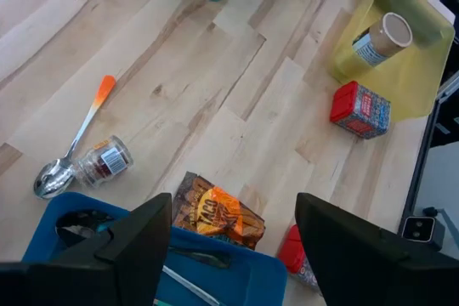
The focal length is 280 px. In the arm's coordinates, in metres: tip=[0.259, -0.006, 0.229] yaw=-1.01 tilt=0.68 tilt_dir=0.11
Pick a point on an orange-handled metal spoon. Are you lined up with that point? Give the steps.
Orange-handled metal spoon: pixel (54, 177)
Going straight down, the gripper lands at: (154, 219)
Offset right in the picture ~ -0.108 m
Offset up in the picture ~ 0.042 m
Picture right, in the arm's axes = (cos(yaw), sin(yaw)) = (cos(-1.01), sin(-1.01)) = (0.532, -0.847)
Picture up, in the arm's axes = (-sin(yaw), cos(yaw)) = (0.847, 0.532)
Move = offset right * picture right + offset up * picture up = -0.108 * (0.532, -0.847) + 0.042 * (0.847, 0.532) = (-0.022, 0.114) m
Goal = tip + move = (0.259, -0.006) + (-0.022, 0.114) = (0.237, 0.108) m
Distance to move = sqrt((-0.022)**2 + 0.114**2) = 0.116 m
Lined up (within 0.02 m)? 0.116 >= 0.02, so no
